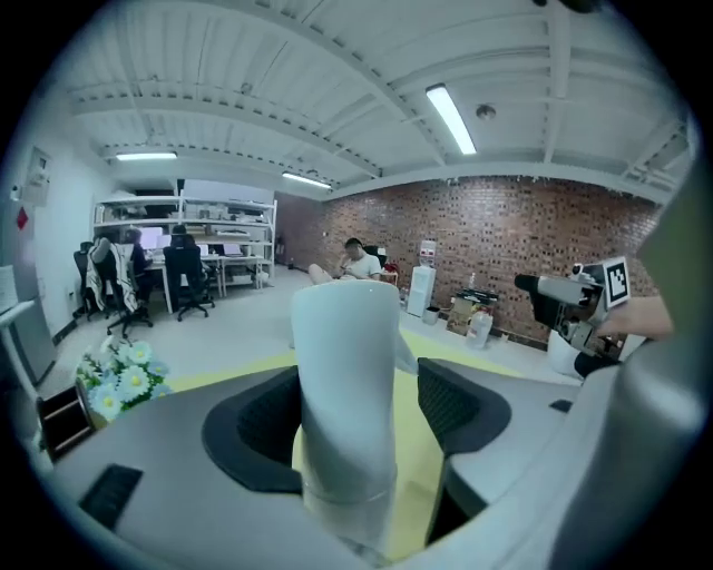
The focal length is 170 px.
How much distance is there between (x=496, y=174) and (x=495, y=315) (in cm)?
211.2

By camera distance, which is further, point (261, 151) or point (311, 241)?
point (311, 241)

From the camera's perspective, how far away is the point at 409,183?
287.9 centimetres

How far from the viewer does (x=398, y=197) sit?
3.08 meters

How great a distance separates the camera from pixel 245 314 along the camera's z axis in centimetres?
210.6

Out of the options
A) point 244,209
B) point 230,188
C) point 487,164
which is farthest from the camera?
point 230,188

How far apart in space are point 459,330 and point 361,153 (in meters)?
3.36

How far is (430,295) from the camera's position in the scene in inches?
106.57

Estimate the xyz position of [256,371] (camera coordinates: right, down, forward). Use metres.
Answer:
(-0.248, 0.220, 0.345)

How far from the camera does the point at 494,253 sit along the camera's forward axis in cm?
204.1

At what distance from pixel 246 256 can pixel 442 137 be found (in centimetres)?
384.5

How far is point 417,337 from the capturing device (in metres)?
0.62

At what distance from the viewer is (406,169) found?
287.0cm

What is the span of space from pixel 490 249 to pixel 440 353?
2394 millimetres

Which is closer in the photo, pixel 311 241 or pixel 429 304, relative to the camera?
pixel 429 304

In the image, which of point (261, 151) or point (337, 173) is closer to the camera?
point (261, 151)

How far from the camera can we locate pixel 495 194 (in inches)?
75.25

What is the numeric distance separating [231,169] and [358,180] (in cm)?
289.2

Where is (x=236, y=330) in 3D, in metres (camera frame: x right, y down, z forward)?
(-1.458, 0.580, 1.714)

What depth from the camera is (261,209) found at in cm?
363.8

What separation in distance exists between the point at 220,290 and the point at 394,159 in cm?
401.9

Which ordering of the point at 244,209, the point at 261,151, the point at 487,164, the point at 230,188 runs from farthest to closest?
the point at 230,188 → the point at 244,209 → the point at 261,151 → the point at 487,164

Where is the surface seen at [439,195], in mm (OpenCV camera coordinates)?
(1384, -1481, 2517)
